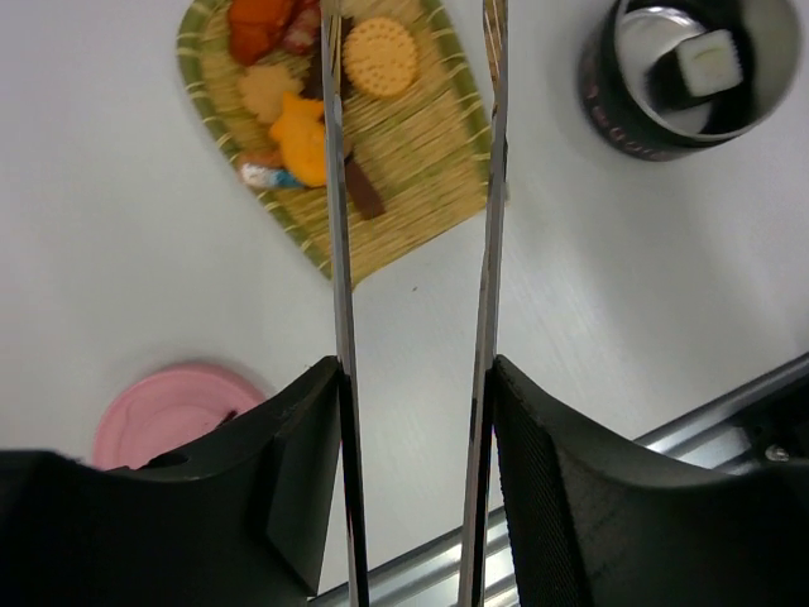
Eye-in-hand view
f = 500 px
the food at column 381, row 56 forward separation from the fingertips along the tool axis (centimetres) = 24.0
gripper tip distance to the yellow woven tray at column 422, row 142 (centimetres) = 22.2
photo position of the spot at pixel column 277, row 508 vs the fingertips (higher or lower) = lower
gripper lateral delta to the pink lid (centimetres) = 15.8 to the left
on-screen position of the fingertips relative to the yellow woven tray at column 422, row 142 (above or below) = below
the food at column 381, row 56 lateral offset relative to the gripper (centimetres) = 2.2 to the left
